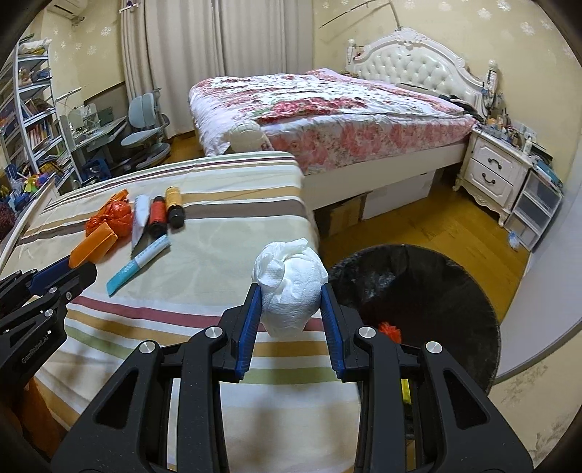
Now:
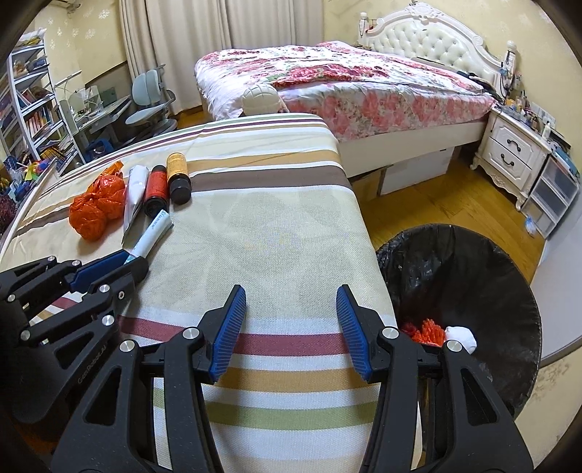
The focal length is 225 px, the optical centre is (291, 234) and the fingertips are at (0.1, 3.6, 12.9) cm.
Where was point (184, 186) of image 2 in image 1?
[180, 214]
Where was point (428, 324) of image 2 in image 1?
[384, 327]
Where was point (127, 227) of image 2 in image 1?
[135, 244]
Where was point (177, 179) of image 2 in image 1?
[174, 209]
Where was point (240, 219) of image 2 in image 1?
[220, 241]
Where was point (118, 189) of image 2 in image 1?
[126, 213]
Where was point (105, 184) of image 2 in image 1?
[116, 208]
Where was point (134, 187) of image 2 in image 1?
[141, 213]
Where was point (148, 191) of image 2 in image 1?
[152, 217]
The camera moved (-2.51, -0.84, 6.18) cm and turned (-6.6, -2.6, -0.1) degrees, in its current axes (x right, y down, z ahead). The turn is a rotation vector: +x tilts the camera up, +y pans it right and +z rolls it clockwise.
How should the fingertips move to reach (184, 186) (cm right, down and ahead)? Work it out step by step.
Same point in image 1: (180, 214)
Lens distortion: too large to triangulate
Depth by eye ≈ 18.2 cm
Right of the camera ≈ -9.6 cm
Down from the camera ≈ -4.3 cm
Offset = (right, down, depth) - fingertips = (-9.6, -4.3, 18.2) - (0.1, 3.6, 12.9) = (-9.7, -7.9, 5.3) cm
Between the fingers? no
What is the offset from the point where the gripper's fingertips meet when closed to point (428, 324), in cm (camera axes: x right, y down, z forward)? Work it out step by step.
Same point in image 1: (384, 327)
Lens distortion: too large to triangulate
Depth by eye ≈ 25.5 cm
Right of the camera ≈ 19.2 cm
Down from the camera ≈ 12.7 cm
Offset = (right, down, depth) - fingertips = (19.2, 12.7, 25.5) - (0.1, 3.6, 12.9) = (19.1, 9.1, 12.6) cm
Between the fingers? no
